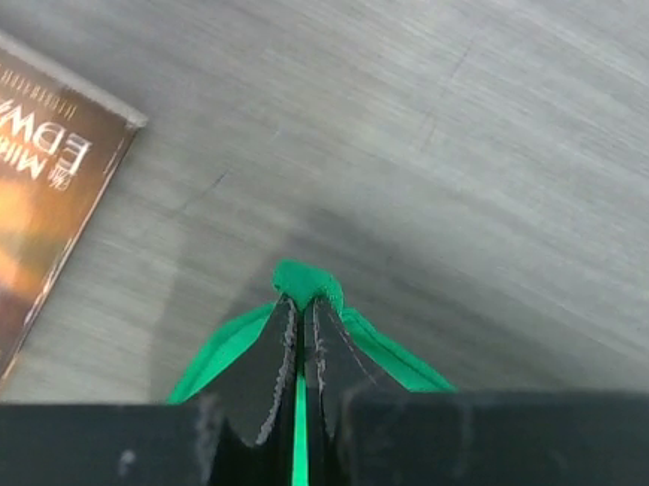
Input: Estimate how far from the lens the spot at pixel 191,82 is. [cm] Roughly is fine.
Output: roughly 22 centimeters
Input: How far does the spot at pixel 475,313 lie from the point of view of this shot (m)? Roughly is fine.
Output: roughly 0.25 meters
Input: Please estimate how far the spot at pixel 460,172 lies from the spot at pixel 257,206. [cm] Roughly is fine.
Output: roughly 8 centimeters
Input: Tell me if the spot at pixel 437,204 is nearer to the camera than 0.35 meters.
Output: yes
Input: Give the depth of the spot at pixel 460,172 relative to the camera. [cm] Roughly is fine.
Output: roughly 23 centimeters
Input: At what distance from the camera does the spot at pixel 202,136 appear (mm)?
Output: roughly 221 millimeters
